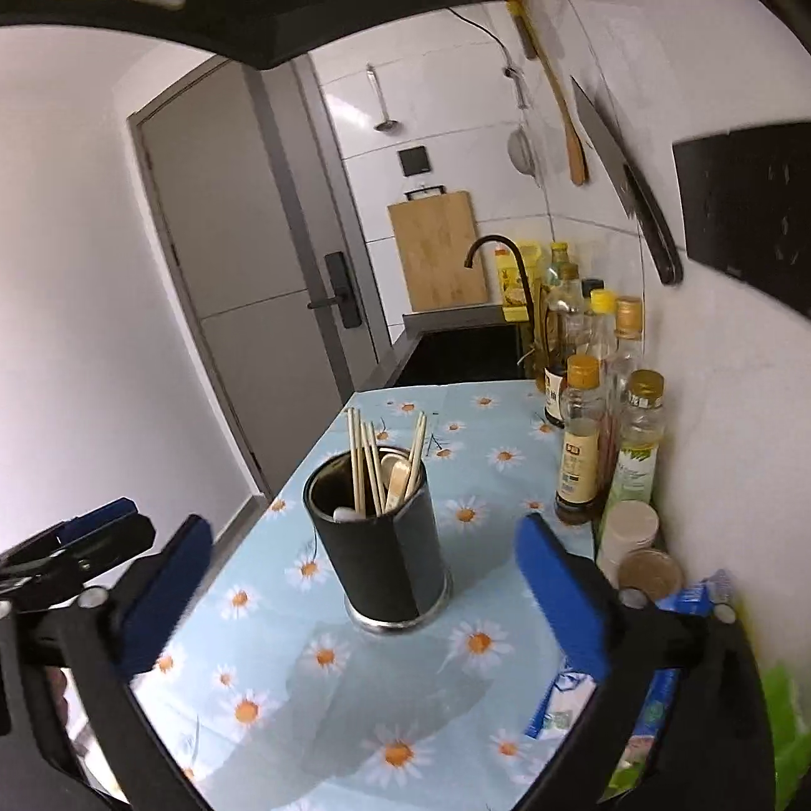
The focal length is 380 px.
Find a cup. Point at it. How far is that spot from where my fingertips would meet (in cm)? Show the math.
Where the fingertips would meet: at (364, 519), depth: about 12.9 cm
Cup: at (388, 561), depth: about 29.8 cm
Ahead = object depth - fingertip depth = 29.8 - 12.9 = 16.9 cm
Right of the fingertips: about 2.1 cm
Down from the fingertips: about 8.5 cm
Total distance = sqrt(ahead^2 + right^2 + down^2) = sqrt(16.9^2 + 2.1^2 + 8.5^2) = 19.0 cm
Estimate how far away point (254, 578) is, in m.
0.456
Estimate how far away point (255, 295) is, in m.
1.449
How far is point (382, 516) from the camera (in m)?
0.277
